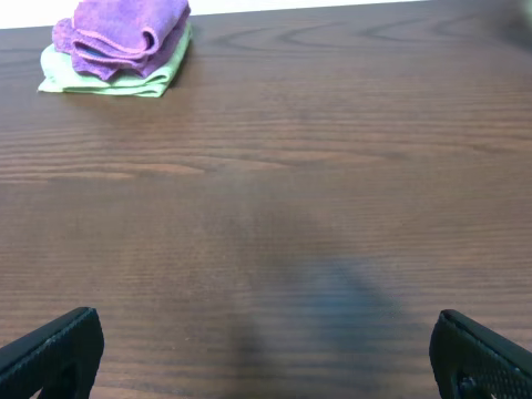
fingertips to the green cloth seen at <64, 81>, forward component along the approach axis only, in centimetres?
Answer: 34.8 cm.
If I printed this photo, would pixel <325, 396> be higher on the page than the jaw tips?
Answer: No.
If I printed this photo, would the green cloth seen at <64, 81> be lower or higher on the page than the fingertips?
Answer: Higher.
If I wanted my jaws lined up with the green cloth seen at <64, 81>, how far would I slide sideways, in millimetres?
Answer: Left: 221 mm.
